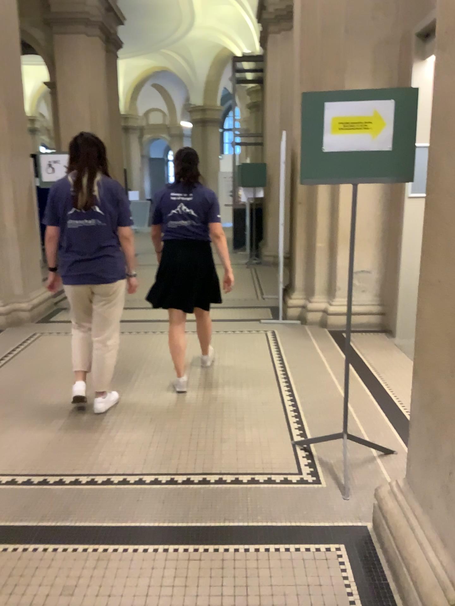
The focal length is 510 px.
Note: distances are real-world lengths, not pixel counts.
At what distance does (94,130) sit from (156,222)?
709mm

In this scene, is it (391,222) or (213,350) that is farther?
(391,222)

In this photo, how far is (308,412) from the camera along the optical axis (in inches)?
127

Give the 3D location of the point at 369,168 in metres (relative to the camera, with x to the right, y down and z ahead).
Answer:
(0.64, -0.58, 2.28)

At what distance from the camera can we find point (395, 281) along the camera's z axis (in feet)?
16.0

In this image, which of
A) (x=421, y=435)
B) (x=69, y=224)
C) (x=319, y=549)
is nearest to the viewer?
(x=421, y=435)

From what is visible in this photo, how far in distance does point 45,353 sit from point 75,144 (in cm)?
202

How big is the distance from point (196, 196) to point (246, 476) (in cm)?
184

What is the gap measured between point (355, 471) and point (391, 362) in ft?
6.10

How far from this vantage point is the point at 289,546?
2025 millimetres

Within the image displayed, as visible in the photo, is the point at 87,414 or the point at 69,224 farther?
the point at 87,414

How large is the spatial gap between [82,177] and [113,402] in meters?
1.47

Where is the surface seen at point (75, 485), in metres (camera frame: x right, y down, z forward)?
(-0.73, 0.92, 2.47)

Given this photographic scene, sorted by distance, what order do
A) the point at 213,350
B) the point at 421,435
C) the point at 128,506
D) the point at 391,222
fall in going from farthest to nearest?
the point at 391,222 > the point at 213,350 > the point at 128,506 > the point at 421,435

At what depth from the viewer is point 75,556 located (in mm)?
1979

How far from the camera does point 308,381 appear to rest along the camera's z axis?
372cm

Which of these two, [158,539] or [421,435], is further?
[158,539]

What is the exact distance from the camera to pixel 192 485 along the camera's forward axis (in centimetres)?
246

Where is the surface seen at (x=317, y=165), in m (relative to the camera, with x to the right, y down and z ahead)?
(0.42, -0.60, 2.33)

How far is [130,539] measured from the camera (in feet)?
6.80

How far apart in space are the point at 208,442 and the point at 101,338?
3.29 feet

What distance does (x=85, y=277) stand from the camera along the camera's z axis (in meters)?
3.03

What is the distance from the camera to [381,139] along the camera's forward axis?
7.42ft
